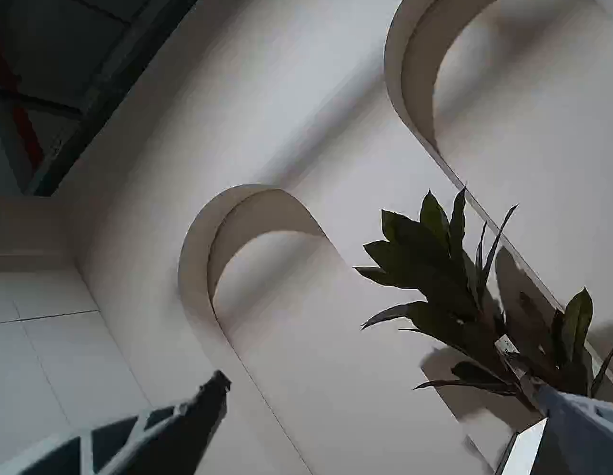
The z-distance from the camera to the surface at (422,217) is 1.27 m.
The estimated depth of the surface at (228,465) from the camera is 1.97 m.
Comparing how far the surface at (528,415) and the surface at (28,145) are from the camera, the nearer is the surface at (528,415).
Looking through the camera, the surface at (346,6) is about 1.76 m away.
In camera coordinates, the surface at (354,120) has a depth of 1.72 m.
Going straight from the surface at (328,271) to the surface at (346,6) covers 1.04 m.
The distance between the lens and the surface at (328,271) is 1.96 m.
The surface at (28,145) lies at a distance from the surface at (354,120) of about 2.78 m.
